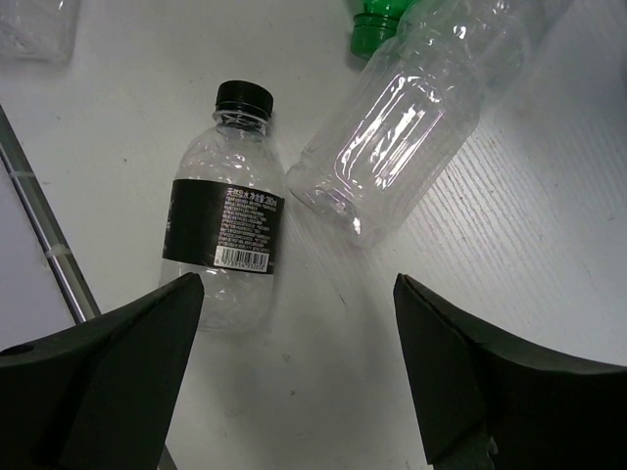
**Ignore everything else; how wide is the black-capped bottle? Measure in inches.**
2.2 in.

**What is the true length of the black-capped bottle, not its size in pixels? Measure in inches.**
5.3 in.

